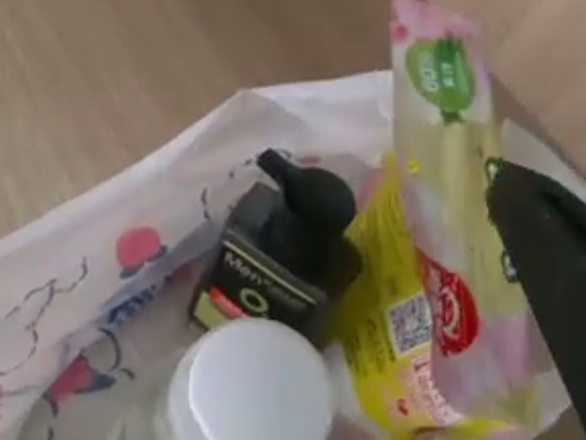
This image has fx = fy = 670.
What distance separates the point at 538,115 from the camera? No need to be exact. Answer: Its depth is about 39 centimeters.
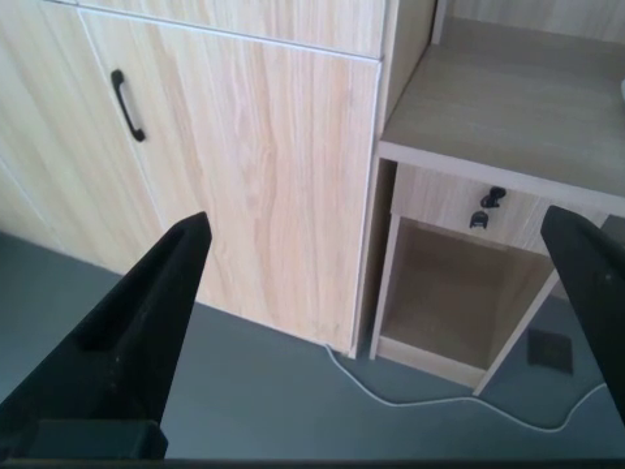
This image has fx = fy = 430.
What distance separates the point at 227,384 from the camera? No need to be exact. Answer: Its depth is about 96 centimeters.
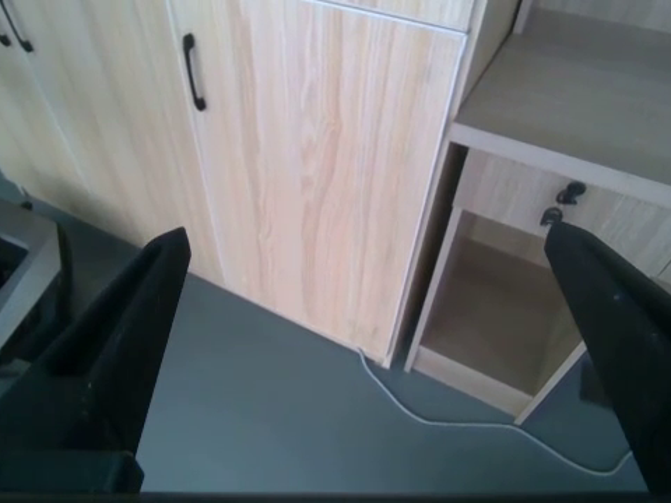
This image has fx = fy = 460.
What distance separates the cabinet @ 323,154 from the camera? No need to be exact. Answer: Its depth is about 67 centimeters.
